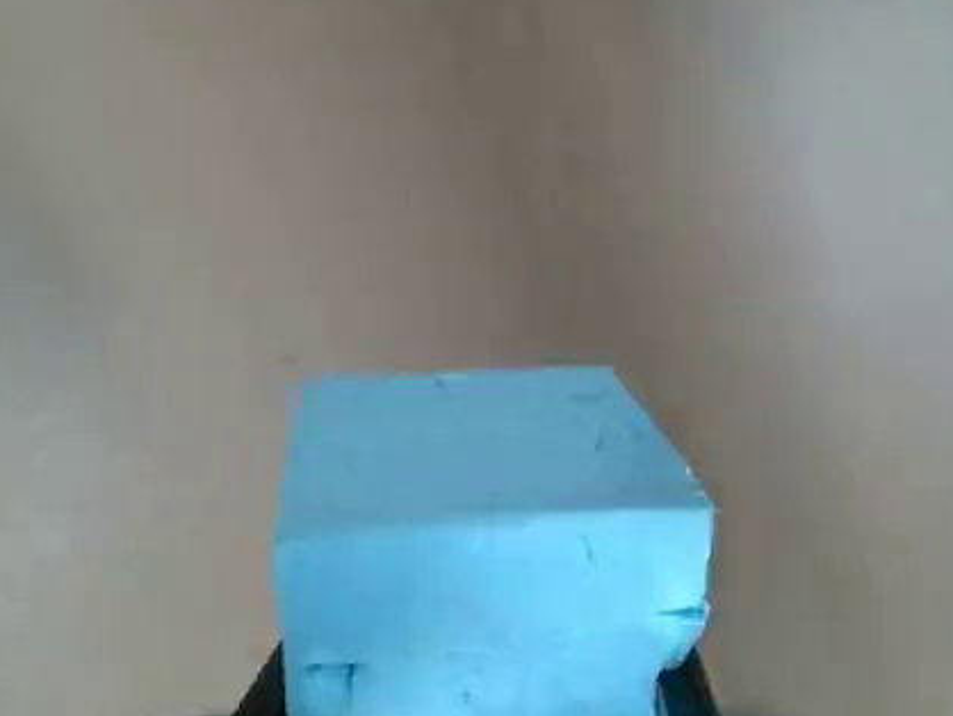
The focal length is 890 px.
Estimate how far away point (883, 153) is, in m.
0.392
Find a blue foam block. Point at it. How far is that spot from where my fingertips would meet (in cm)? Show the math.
Where the fingertips would meet: pixel (494, 648), depth ≈ 15.6 cm
Blue foam block: pixel (498, 534), depth ≈ 11.6 cm
Ahead = object depth - fingertip depth = 11.6 - 15.6 = -4.0 cm
Right of the fingertips ≈ 0.3 cm
Down from the fingertips ≈ -2.9 cm
Straight-line distance = √(ahead² + right² + down²) = √((-4.0)² + 0.3² + (-2.9)²) = 4.9 cm
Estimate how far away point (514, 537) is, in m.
0.116
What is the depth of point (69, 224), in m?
0.337
